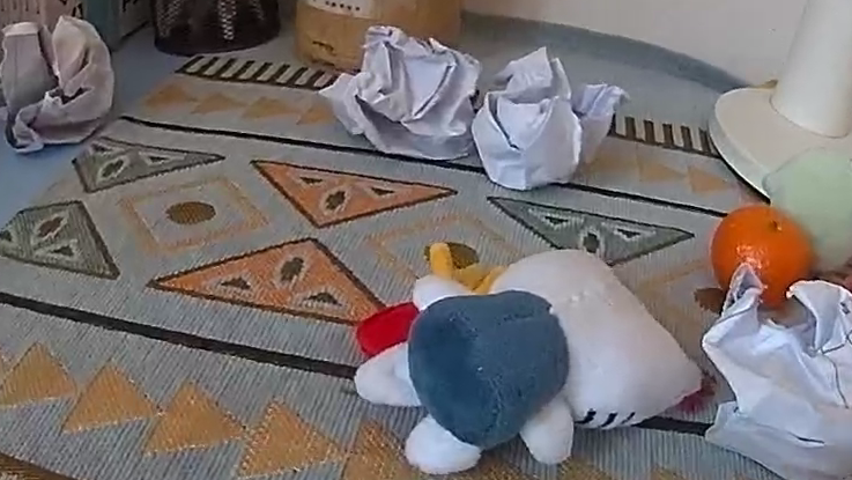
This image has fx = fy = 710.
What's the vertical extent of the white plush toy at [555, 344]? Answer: 1.6 in
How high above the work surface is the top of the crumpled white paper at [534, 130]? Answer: 1.7 in
